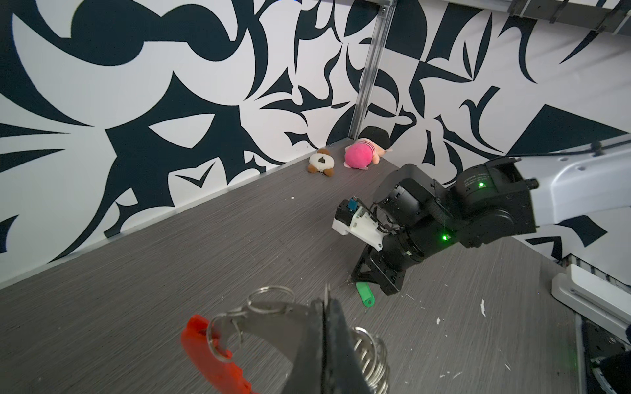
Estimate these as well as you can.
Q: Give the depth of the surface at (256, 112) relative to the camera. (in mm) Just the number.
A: 543
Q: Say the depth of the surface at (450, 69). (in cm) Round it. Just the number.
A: 63
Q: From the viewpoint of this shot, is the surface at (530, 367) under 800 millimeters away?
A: yes
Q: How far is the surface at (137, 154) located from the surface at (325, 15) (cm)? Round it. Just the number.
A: 51
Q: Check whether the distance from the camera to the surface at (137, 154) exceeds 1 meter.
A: no
